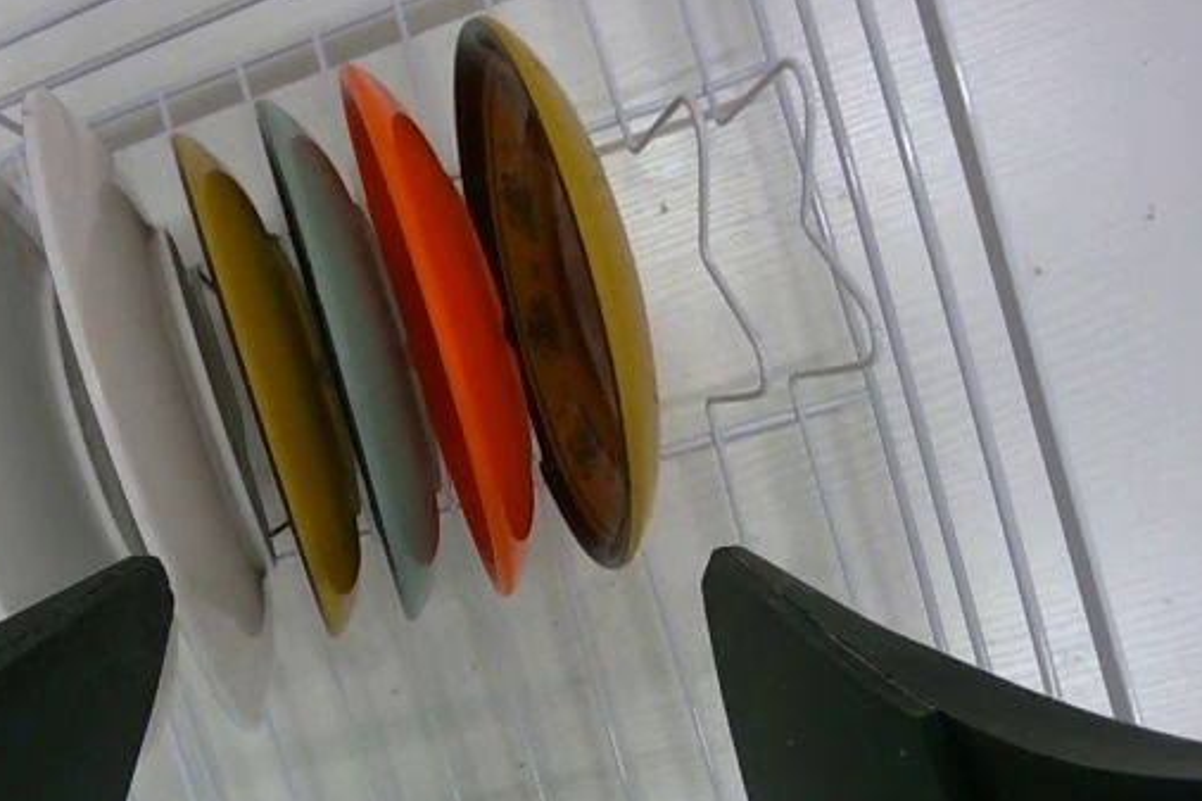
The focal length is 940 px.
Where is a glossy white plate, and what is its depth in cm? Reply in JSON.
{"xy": [108, 253], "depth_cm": 20.2}
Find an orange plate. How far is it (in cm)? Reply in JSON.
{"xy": [433, 257], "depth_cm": 19.5}
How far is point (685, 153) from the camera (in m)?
0.320
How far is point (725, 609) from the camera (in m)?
0.138
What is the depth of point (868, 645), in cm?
10.0
